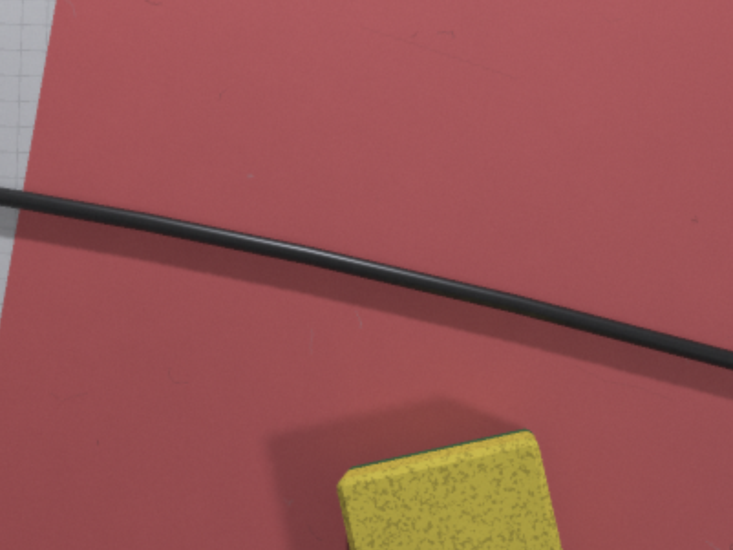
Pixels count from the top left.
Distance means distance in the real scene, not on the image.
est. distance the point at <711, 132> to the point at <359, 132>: 11.1 cm
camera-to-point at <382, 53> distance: 32.8 cm
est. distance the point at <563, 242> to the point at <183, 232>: 11.9 cm
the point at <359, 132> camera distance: 32.8 cm
